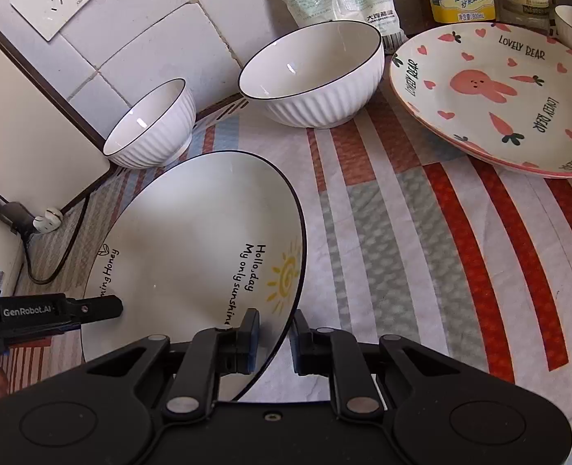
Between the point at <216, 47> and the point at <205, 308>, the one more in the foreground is the point at <205, 308>.
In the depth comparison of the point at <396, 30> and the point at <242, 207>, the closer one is the point at <242, 207>.
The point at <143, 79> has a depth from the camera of 30.9 centimetres.
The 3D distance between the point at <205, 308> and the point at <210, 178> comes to 9.0 centimetres.
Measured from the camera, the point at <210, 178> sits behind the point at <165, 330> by 3.0 centimetres.
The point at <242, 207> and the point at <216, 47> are 22.2 centimetres apart.
